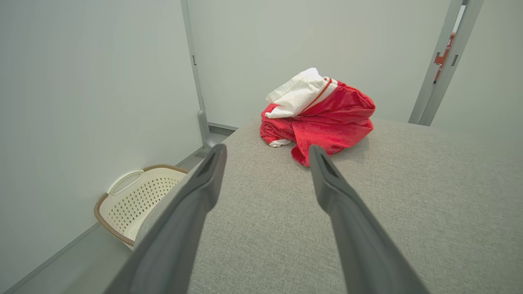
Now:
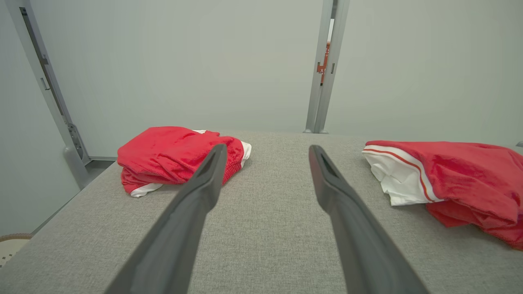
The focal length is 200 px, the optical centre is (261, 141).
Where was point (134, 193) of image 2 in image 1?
[272, 143]
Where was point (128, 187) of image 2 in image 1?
[267, 138]
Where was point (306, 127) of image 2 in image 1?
[409, 122]
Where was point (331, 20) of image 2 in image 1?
[462, 7]
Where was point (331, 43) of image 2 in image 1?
[457, 34]
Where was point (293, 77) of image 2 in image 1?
[405, 67]
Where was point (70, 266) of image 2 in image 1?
[239, 178]
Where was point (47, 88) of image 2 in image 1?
[195, 64]
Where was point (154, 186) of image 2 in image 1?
[286, 141]
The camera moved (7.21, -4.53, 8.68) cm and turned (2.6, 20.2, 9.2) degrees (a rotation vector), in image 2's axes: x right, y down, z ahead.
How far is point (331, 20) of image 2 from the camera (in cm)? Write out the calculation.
Match in image 1: (462, 7)
Lens distortion: too large to triangulate
Depth ~ 64.7 cm
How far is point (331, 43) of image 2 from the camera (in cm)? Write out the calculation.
Match in image 1: (457, 34)
Lens distortion: too large to triangulate
Depth ~ 67.1 cm
